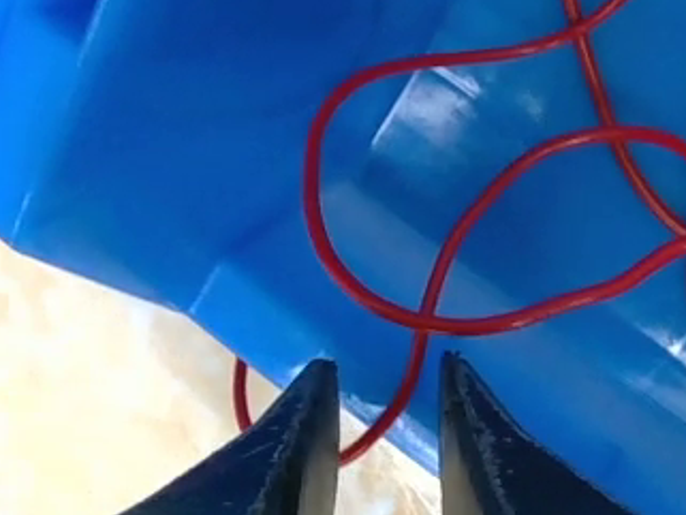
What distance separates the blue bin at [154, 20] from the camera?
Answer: 9.4 centimetres
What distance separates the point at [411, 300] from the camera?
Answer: 17.3 centimetres
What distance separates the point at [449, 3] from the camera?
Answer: 17.6 centimetres
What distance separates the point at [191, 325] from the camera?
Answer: 23.6 centimetres
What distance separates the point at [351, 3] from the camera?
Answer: 13.6 centimetres
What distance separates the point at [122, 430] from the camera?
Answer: 25.7 centimetres
